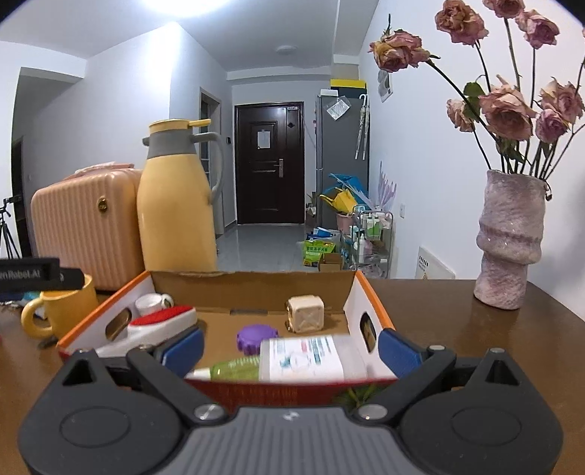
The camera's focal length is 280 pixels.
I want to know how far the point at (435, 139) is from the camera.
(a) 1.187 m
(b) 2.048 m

(a)

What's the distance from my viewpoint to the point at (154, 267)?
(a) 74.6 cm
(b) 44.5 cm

(b)

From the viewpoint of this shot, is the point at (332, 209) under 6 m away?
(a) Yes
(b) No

(a)

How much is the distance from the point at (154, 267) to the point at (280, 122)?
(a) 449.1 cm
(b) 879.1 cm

(a)

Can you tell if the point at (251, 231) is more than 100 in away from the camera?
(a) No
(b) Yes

(b)

